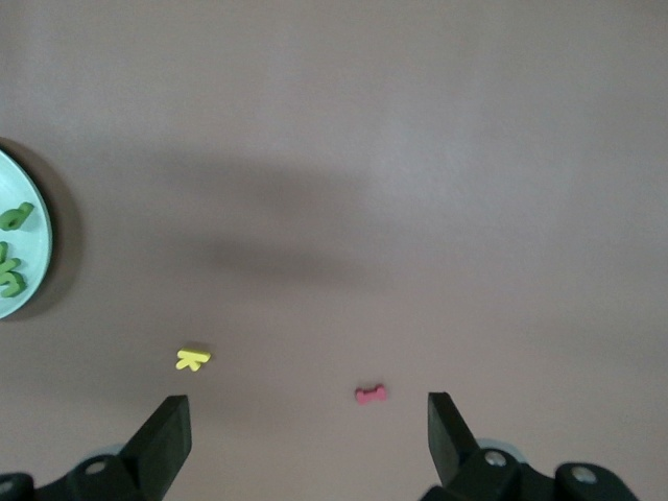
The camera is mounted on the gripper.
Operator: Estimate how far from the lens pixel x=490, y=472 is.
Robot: 0.098 m
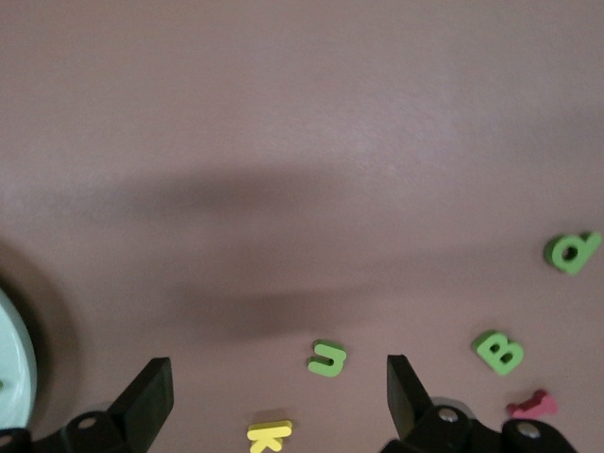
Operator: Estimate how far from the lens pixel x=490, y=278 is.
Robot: 0.259 m
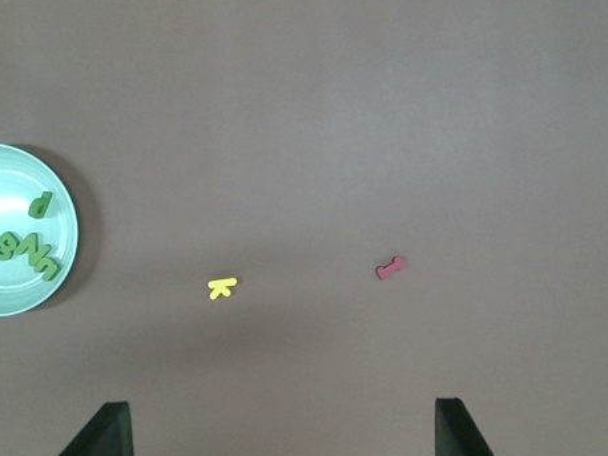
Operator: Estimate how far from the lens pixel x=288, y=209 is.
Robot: 0.607 m
